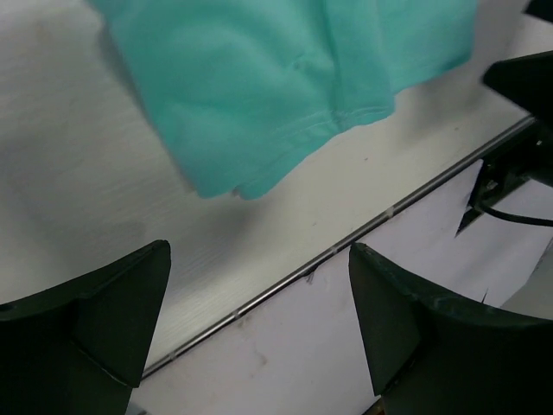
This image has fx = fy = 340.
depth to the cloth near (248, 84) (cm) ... 15
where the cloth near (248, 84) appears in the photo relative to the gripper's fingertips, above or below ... above
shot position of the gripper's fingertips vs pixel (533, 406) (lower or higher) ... higher
